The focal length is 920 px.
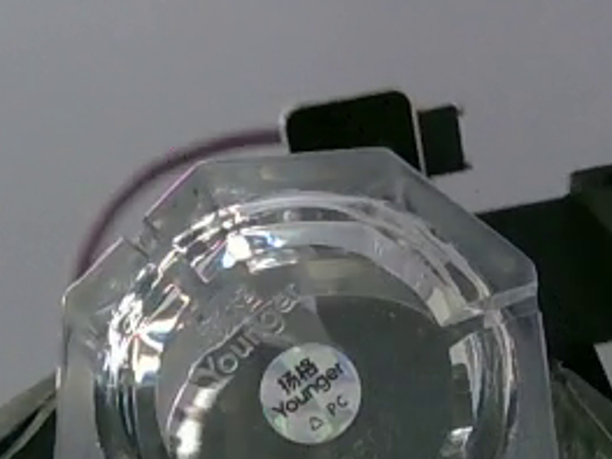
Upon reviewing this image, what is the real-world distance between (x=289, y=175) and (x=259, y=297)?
18 mm

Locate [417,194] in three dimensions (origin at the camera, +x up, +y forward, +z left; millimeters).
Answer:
(4, 120, -15)

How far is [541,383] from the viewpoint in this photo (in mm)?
111

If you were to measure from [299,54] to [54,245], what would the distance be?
26.8 cm

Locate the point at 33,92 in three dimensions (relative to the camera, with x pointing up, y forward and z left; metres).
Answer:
(0.115, 0.791, 0.229)

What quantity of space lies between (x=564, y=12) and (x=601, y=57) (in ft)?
0.153

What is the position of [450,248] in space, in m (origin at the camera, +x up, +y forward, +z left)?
(-0.002, 0.117, -0.019)

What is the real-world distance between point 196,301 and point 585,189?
0.560 ft

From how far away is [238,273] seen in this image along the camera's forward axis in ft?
0.384

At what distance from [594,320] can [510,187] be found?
1.710 feet

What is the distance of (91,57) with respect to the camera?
30.76 inches

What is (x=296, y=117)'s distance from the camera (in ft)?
0.953

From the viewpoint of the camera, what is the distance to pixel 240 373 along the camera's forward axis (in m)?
0.114

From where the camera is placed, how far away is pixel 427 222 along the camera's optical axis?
0.389 ft

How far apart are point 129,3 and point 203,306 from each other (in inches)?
27.41

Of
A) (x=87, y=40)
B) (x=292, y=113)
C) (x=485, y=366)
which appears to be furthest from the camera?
(x=87, y=40)

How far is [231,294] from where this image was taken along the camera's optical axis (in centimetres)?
11.7

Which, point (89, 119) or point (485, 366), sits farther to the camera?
point (89, 119)

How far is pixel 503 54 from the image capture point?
2.426 feet

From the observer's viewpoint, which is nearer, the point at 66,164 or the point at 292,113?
the point at 292,113

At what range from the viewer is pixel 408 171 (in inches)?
4.81

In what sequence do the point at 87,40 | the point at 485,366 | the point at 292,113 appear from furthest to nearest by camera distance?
1. the point at 87,40
2. the point at 292,113
3. the point at 485,366
